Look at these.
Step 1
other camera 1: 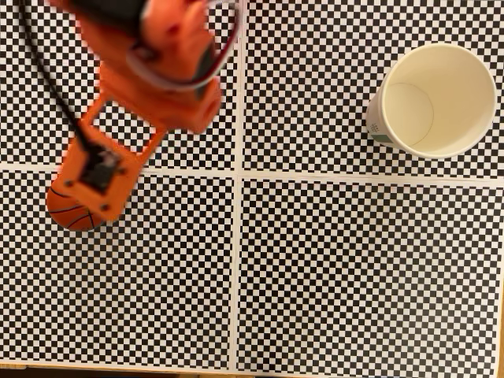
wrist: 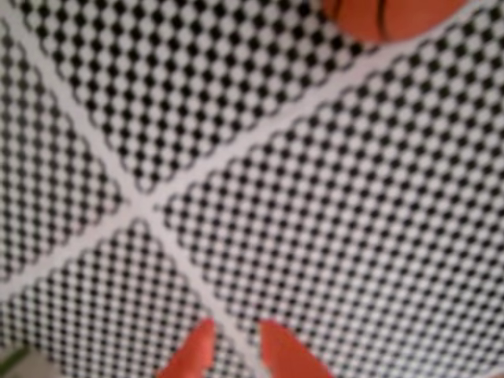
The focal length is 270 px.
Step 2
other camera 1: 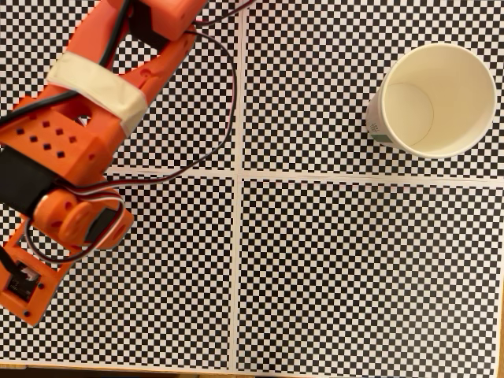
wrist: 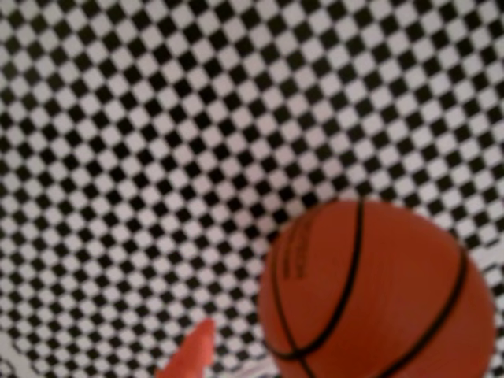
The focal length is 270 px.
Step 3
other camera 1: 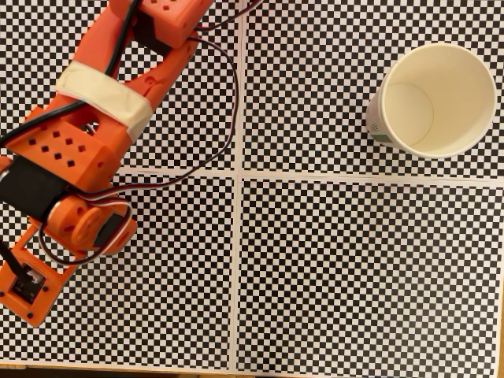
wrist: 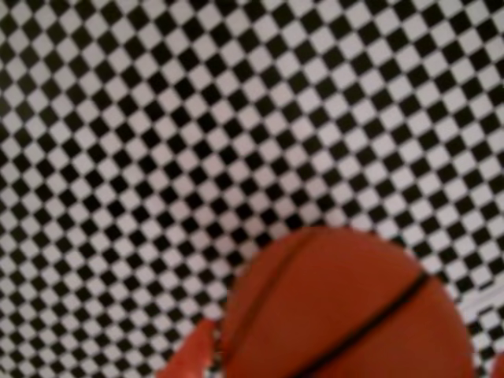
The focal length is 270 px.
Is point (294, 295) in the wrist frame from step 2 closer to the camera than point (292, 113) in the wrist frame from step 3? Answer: yes
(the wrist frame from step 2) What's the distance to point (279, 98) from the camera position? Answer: 106 mm
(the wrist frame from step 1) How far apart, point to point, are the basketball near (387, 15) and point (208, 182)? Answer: 112 mm
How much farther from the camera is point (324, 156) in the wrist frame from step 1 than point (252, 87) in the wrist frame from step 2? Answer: 44 mm
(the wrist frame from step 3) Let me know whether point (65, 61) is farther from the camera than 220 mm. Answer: no
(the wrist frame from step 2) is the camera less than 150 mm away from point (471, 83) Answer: yes
